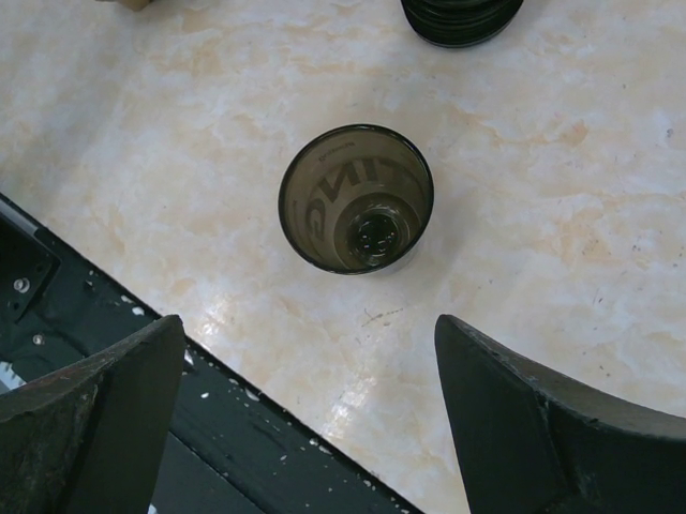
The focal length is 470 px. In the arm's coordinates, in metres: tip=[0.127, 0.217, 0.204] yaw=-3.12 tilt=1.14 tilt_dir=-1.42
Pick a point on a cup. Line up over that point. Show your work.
Cup: at (357, 187)
Going straight down, the gripper lands at: (391, 354)
Error right in the picture: about -0.015 m
Error up in the picture: about 0.114 m
Picture right, in the arm's axes = (cos(yaw), sin(yaw)) = (cos(-3.12), sin(-3.12)) = (-1.000, -0.022)
Picture up, in the arm's axes = (-sin(yaw), cos(yaw)) = (0.022, -1.000)
Move = error right * picture right + error up * picture up = -0.015 * (-1.000, -0.022) + 0.114 * (0.022, -1.000) = (0.018, -0.114) m
Target = tip + move = (0.127, 0.217) + (0.018, -0.114) = (0.145, 0.103) m
Length of the move = sqrt(0.018^2 + (-0.114)^2) = 0.115 m
Lined up to begin with (within 0.02 m)? 0.115 >= 0.02, so no
